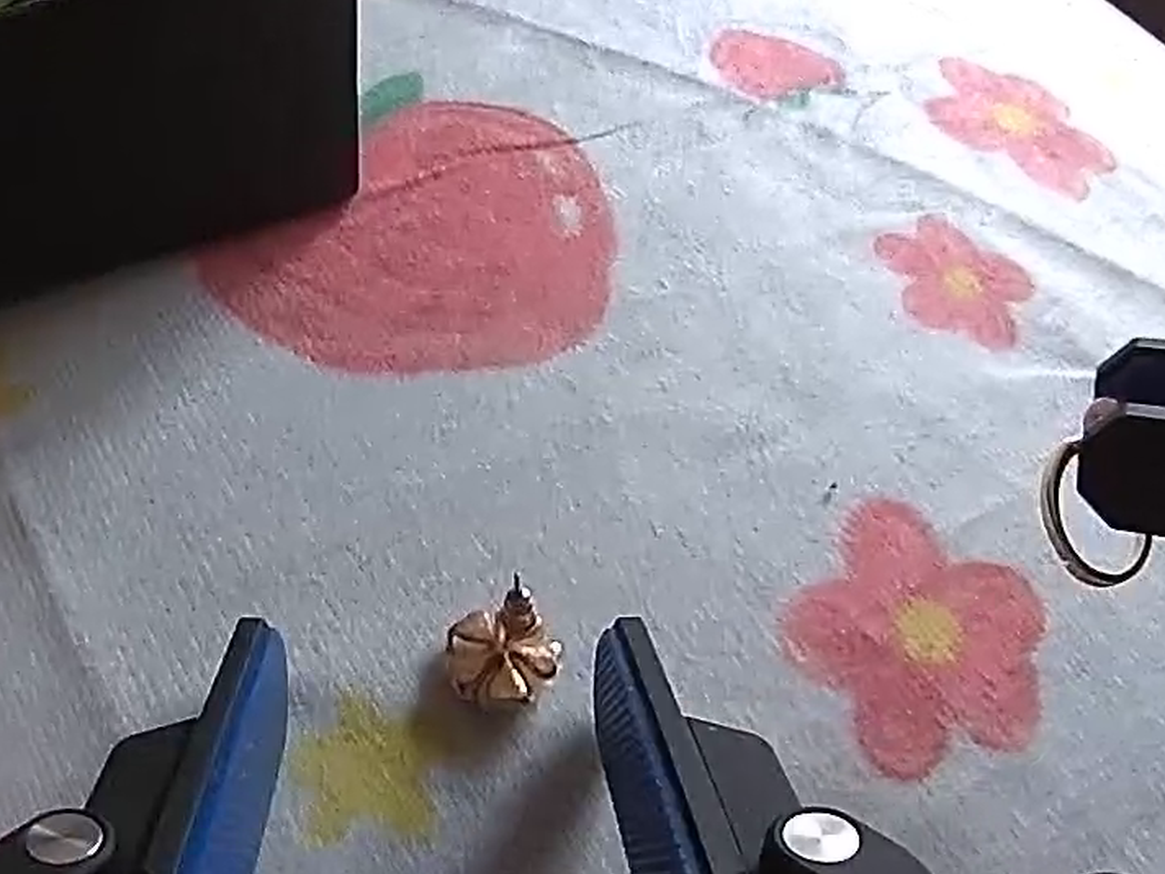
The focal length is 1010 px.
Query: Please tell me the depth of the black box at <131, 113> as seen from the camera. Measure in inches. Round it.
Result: 6
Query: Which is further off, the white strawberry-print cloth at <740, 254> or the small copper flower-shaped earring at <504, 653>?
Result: white strawberry-print cloth
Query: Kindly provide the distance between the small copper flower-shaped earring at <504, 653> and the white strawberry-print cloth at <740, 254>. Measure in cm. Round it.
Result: 9
